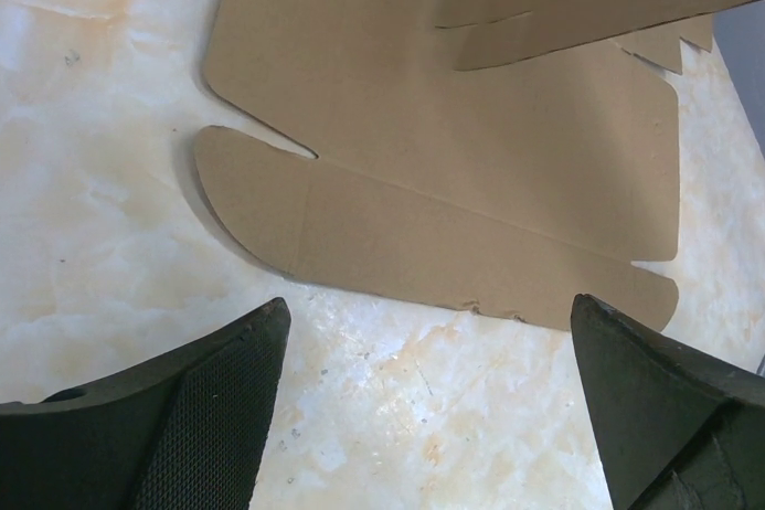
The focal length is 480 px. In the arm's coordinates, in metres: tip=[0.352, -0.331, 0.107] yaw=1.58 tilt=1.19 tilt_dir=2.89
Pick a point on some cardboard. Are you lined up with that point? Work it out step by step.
Cardboard: at (530, 145)
Where the gripper would land if it went straight down: (327, 325)
Error right in the picture: about 0.130 m
Error up in the picture: about 0.122 m
Picture right, in the arm's axes = (cos(yaw), sin(yaw)) = (cos(1.58), sin(1.58)) = (-0.009, 1.000)
Picture up, in the arm's axes = (-sin(yaw), cos(yaw)) = (-1.000, -0.009)
Move = error right * picture right + error up * picture up = 0.130 * (-0.009, 1.000) + 0.122 * (-1.000, -0.009) = (-0.123, 0.129) m
Goal = tip + move = (0.352, -0.331) + (-0.123, 0.129) = (0.229, -0.202) m
Distance to move = sqrt((-0.123)^2 + 0.129^2) = 0.178 m
Lined up (within 0.02 m)? 0.178 >= 0.02, so no
